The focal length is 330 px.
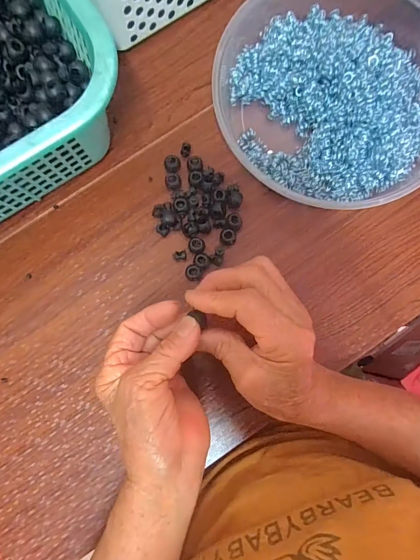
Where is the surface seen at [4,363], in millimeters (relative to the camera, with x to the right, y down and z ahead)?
(-192, 79, 305)

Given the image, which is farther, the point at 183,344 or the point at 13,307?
the point at 13,307

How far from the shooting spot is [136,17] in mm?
328

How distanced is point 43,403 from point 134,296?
0.129 m

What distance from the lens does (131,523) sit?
0.648ft

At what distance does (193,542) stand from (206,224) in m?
0.272

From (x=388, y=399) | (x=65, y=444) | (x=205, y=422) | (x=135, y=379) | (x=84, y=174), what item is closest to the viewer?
(x=135, y=379)

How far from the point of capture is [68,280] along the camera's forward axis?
0.321 metres

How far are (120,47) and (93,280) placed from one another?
0.233 m

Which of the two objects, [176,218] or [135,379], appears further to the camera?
[176,218]

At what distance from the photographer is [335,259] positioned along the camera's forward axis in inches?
12.53

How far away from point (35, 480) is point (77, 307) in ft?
0.527

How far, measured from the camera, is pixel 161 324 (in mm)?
238

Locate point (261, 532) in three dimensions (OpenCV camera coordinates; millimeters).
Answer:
(38, 188, 228)

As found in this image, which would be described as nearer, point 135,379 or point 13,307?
point 135,379

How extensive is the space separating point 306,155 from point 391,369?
1.492 ft

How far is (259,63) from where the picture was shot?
1.088 feet

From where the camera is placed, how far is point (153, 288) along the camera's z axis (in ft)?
1.045

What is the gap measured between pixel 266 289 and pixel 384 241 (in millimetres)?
178

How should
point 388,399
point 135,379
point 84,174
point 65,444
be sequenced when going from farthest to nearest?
point 84,174 → point 65,444 → point 388,399 → point 135,379

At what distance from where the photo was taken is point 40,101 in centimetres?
27.9

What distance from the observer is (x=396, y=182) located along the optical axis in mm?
313

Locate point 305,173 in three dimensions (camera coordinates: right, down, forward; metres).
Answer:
(0.091, -0.100, 0.320)
